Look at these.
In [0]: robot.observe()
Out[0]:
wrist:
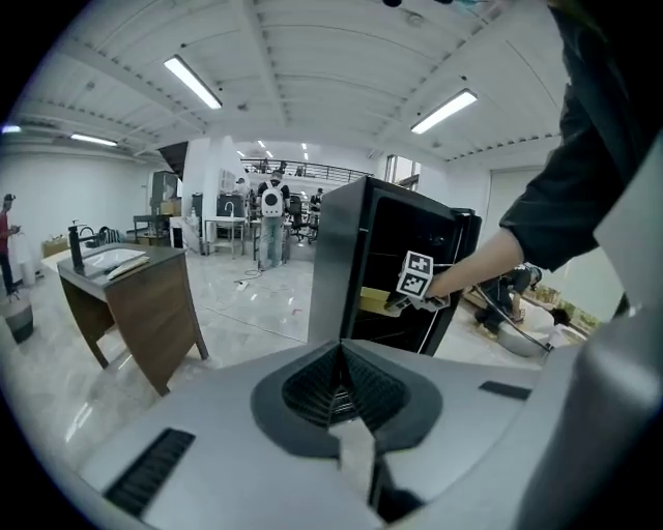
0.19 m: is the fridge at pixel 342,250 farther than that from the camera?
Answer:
Yes.
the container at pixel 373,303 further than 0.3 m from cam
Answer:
Yes.
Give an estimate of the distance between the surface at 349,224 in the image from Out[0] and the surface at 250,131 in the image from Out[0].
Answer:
3.80 m.
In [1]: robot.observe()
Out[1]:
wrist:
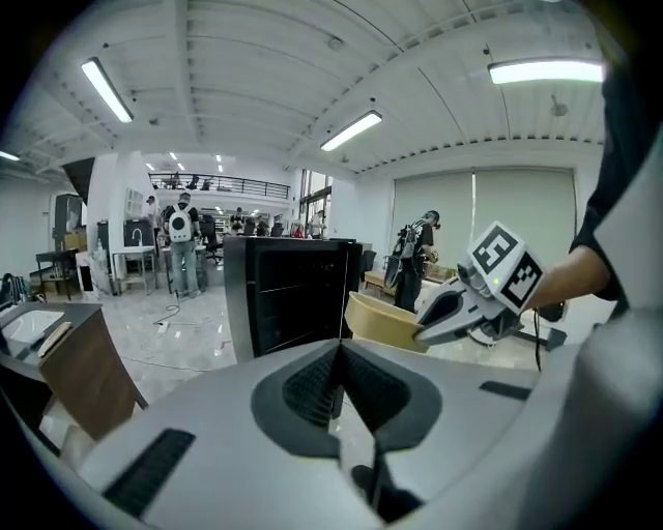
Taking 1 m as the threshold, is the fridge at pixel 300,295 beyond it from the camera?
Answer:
No.
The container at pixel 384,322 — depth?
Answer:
0.22 m.
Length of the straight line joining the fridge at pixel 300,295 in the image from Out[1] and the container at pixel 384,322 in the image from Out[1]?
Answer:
0.49 m.
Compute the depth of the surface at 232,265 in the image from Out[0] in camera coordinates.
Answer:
2.43 m.
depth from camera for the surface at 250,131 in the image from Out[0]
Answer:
2.42 m.
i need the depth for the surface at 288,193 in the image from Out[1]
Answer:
5.19 m.
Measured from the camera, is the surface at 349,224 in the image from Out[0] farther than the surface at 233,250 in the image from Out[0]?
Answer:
No.
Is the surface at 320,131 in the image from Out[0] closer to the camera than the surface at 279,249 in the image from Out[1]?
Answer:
No.
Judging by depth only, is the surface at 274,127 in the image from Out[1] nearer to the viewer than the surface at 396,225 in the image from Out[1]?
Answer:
Yes.
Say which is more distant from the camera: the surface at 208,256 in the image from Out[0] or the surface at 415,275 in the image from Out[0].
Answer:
The surface at 208,256 in the image from Out[0].
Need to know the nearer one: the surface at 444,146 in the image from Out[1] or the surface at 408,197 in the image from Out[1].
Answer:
The surface at 444,146 in the image from Out[1].
